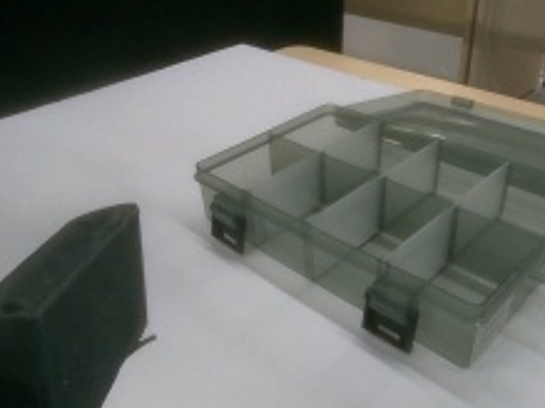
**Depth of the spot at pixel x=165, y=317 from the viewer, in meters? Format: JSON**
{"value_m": 0.287}

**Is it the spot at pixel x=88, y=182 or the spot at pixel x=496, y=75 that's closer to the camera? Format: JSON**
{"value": "spot at pixel x=88, y=182"}

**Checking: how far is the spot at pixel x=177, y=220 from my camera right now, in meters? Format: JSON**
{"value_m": 0.364}

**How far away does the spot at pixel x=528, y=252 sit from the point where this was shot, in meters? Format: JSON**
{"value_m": 0.253}

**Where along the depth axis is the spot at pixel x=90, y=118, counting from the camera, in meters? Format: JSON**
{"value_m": 0.518}

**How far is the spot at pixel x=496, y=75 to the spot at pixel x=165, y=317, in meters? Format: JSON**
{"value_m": 1.849}

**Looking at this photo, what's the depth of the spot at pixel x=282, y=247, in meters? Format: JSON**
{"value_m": 0.306}

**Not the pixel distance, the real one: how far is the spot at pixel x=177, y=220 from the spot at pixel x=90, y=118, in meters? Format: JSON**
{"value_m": 0.209}

